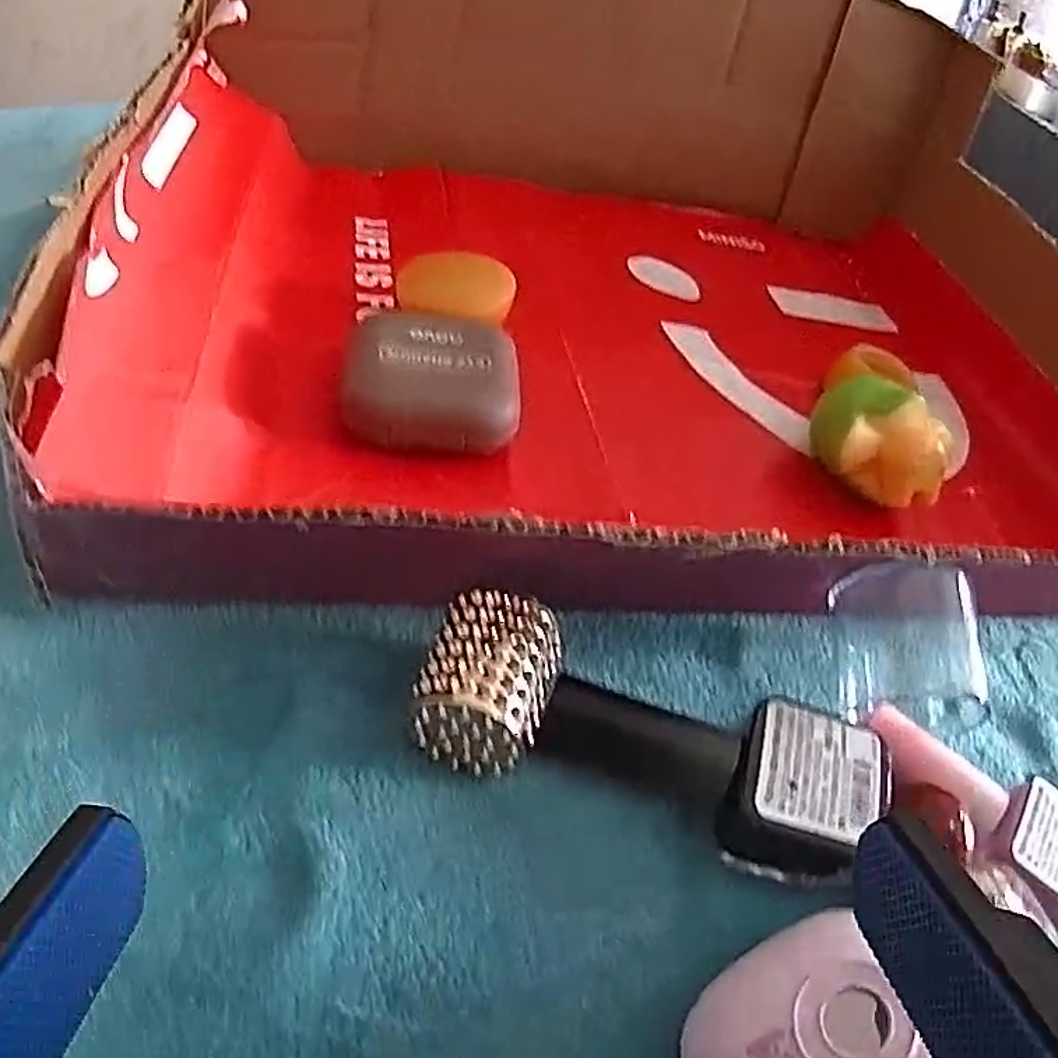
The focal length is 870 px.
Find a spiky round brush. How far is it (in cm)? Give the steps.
Pixel: (488, 681)
Endpoints: (452, 772), (515, 596)
Size in pixels = sqrt((515 - 452)**2 + (772 - 596)**2) = 187 px
Physical size ~ 3.8 cm
Depth = focal length * physical size / size in pixels = 870 * 3.8 / 187 = 17.7 cm
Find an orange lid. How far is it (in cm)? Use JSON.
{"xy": [456, 290], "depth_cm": 25.9}
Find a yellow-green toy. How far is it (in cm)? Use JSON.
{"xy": [886, 429], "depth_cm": 23.8}
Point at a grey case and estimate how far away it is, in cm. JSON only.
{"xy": [428, 383], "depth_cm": 22.3}
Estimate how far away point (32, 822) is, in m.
0.145
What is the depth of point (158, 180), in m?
0.245
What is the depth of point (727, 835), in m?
0.165
